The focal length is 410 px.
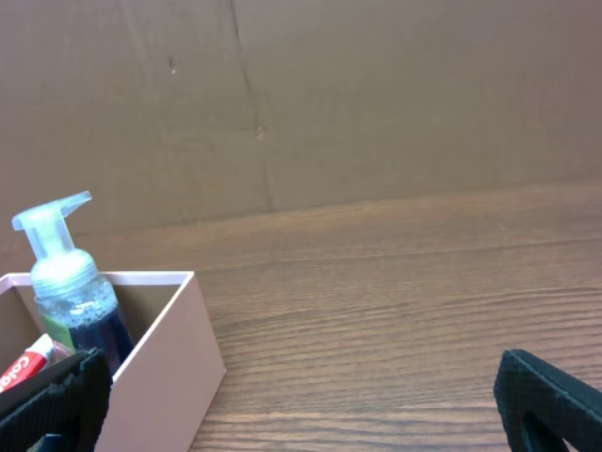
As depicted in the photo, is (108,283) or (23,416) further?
(108,283)

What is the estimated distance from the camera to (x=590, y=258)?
418 mm

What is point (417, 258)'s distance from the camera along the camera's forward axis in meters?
0.47

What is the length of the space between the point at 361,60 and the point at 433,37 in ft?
0.31

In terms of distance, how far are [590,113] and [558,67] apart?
8.2 cm

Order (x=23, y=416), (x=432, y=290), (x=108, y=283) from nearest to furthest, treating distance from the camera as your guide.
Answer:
(x=23, y=416) → (x=108, y=283) → (x=432, y=290)

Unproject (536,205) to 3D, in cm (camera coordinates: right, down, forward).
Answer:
(31.0, -2.7, 53.7)

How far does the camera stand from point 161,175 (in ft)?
2.06

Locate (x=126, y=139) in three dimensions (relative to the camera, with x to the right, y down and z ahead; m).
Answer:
(-0.263, -0.129, 0.605)

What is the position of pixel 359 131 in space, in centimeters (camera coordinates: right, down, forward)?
(8.3, -13.5, 58.1)

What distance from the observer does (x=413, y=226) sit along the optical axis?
535mm

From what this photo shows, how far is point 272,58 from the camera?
54.3 cm

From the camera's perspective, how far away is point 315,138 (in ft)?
1.94

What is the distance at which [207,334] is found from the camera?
1.061 ft

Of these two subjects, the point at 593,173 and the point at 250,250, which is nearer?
the point at 250,250

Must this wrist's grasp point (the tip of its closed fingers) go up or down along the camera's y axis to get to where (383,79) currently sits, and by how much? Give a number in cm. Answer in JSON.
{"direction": "up", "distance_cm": 23.1}

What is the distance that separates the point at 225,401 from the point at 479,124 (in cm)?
48.3

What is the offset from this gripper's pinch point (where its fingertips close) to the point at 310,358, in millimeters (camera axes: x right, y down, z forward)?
(9, 80, 256)

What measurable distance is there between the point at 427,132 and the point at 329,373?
38.2 centimetres

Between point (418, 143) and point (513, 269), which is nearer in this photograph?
point (513, 269)

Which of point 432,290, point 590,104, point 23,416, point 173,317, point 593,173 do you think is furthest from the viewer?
point 593,173

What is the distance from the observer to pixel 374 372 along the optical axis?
1.076ft

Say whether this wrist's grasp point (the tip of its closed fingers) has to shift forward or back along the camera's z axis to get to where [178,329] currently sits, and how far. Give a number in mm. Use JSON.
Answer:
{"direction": "forward", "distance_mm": 187}

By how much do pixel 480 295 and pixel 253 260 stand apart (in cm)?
26.7

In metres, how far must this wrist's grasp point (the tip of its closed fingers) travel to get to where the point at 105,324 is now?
0.23

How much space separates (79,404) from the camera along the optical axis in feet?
0.28

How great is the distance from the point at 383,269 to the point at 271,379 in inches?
7.29
